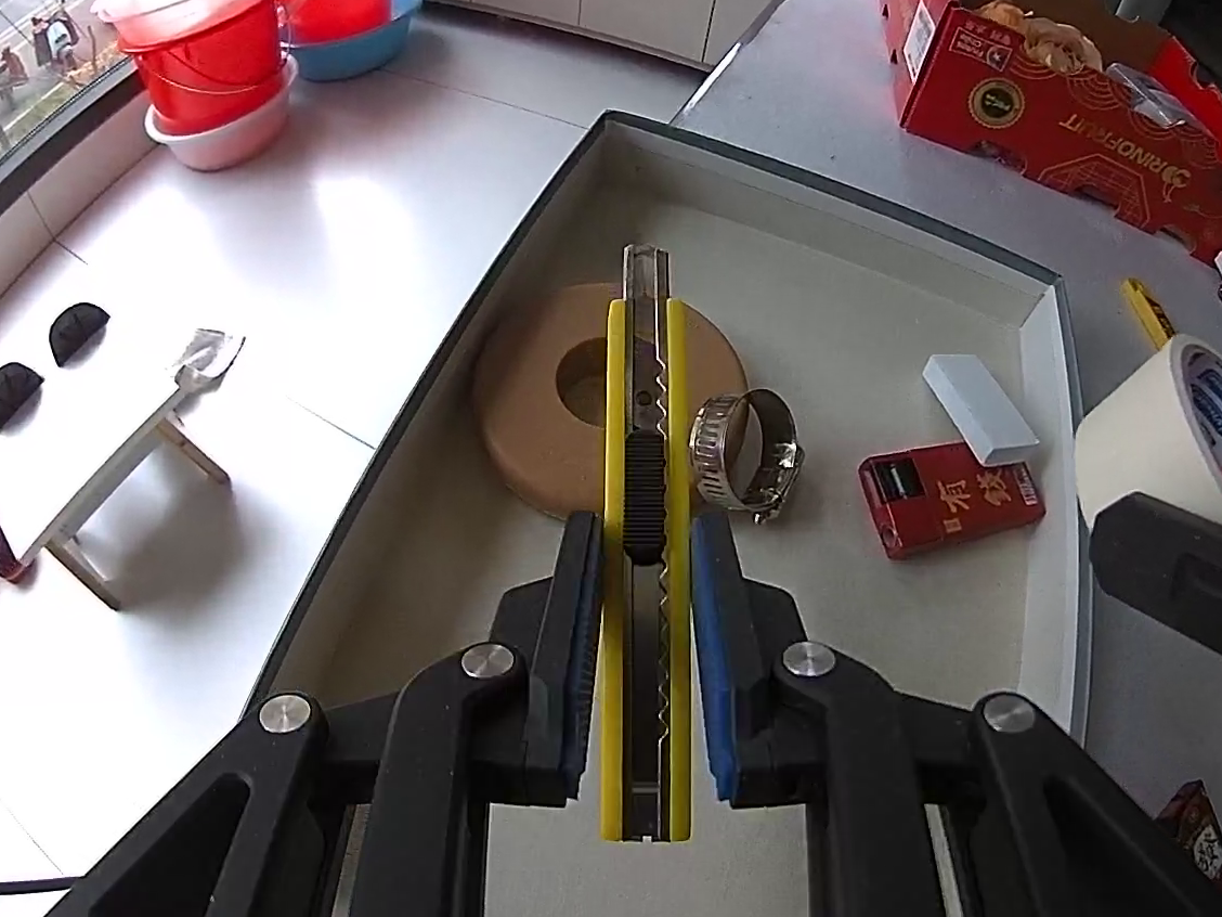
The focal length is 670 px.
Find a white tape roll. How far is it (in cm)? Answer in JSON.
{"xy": [1180, 436], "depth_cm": 8.5}
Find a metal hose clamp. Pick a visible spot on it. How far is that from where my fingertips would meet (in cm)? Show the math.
Where the fingertips would meet: pixel (642, 539), depth ≈ 13.1 cm
Metal hose clamp: pixel (711, 436), depth ≈ 17.7 cm
Forward = object depth - fingertip depth = 17.7 - 13.1 = 4.6 cm
Right of the fingertips ≈ 1.8 cm
Down from the fingertips ≈ -1.6 cm
Distance = sqrt(forward^2 + right^2 + down^2) = sqrt(4.6^2 + 1.8^2 + (-1.6)^2) = 5.2 cm
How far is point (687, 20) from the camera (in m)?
1.212
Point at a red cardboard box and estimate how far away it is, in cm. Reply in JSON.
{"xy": [970, 88], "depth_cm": 32.3}
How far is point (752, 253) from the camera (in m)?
0.268
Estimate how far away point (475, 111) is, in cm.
120.6
